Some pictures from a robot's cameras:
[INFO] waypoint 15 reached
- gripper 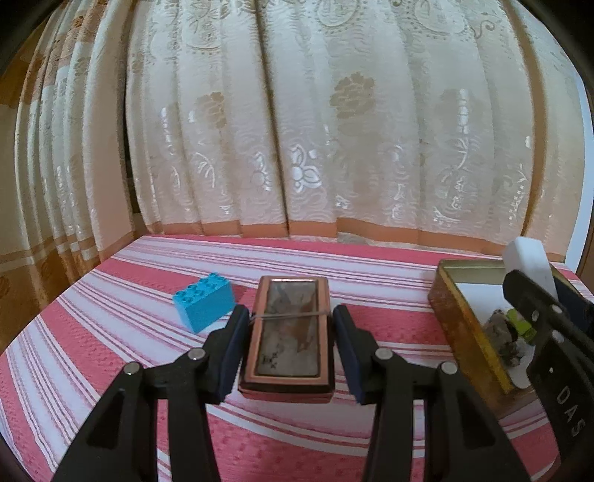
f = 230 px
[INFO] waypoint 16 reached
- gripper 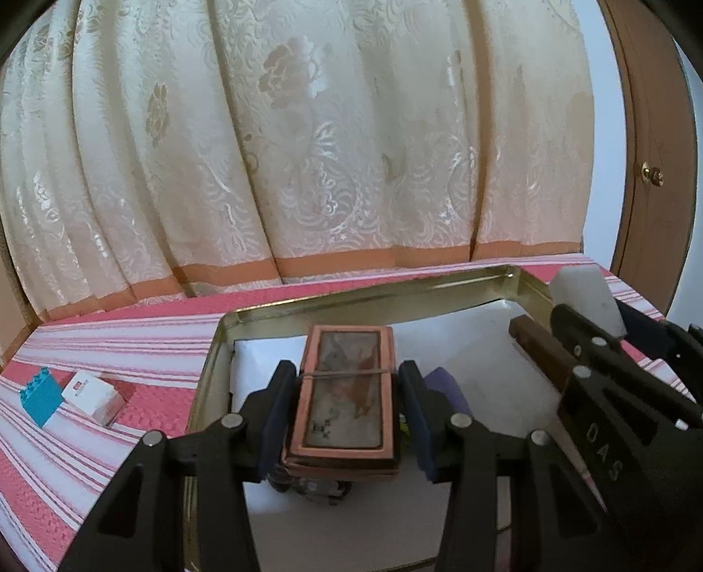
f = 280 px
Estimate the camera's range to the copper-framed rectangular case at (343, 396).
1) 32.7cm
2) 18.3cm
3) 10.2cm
3
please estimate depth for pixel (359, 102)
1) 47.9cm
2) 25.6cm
2
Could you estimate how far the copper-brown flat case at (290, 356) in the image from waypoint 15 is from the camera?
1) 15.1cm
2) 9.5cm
2
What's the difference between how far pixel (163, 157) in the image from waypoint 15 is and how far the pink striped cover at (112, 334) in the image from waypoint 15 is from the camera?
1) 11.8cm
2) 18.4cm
2
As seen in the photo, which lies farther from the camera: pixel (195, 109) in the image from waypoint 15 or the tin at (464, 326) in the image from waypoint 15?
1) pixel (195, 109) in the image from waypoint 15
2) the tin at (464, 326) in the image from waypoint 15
1
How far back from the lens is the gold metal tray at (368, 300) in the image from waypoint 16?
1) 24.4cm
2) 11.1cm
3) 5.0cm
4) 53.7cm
1
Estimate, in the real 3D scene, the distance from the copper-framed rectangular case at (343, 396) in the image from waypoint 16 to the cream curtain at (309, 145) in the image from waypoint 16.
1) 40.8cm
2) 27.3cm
2
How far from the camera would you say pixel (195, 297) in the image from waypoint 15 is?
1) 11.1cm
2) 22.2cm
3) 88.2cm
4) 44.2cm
2
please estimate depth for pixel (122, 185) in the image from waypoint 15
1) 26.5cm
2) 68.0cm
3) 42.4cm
3
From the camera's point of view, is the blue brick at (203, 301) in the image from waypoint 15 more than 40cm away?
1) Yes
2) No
2
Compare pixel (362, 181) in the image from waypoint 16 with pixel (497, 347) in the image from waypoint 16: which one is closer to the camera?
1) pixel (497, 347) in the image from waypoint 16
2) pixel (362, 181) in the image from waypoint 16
1
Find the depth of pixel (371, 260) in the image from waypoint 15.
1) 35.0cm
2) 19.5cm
1
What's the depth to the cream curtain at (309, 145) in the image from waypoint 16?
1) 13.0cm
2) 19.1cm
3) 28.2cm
3
